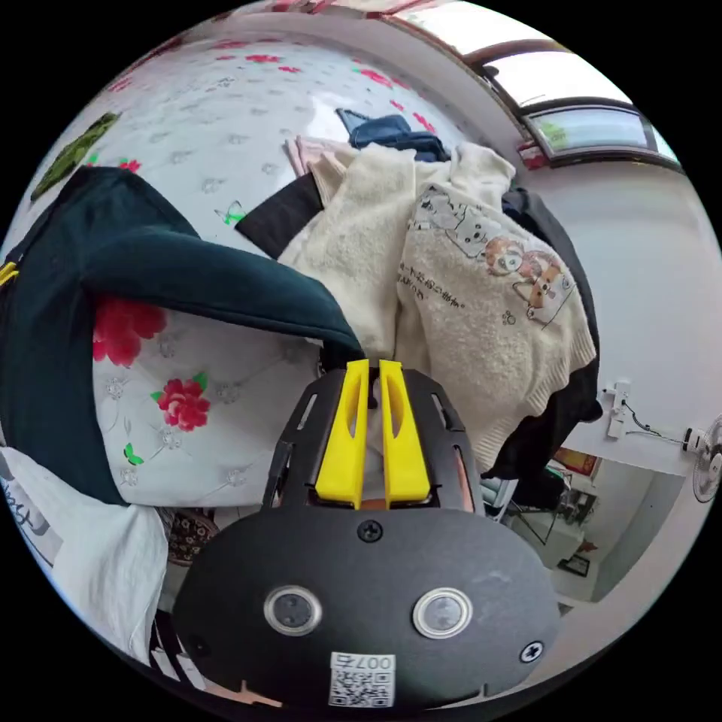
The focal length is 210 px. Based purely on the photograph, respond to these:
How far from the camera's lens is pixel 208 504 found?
0.25 m

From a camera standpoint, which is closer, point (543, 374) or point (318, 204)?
point (543, 374)

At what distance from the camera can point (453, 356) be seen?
250 millimetres

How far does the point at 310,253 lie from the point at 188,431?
320 mm

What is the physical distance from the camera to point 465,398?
0.25 meters

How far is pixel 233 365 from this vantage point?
0.27 metres

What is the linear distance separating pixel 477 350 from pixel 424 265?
130 mm

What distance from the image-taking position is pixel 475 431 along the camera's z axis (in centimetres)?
26.2

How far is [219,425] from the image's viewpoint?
0.26m

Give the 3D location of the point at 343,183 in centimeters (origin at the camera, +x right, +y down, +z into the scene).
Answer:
(-3.2, -33.0, 29.0)

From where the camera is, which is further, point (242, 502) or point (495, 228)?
point (242, 502)

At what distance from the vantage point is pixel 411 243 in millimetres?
260

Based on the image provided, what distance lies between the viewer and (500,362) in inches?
8.60

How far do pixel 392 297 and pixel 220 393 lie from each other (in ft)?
0.95

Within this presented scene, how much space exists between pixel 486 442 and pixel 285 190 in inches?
20.86

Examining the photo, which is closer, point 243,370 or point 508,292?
point 508,292

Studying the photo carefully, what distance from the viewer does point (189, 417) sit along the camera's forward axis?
0.24m

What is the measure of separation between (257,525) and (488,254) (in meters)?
0.31

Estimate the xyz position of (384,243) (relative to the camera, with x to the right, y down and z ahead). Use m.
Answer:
(0.036, -0.193, 0.292)

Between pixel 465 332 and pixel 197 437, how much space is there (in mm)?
394

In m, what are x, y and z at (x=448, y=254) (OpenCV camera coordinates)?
(0.113, -0.147, 0.237)
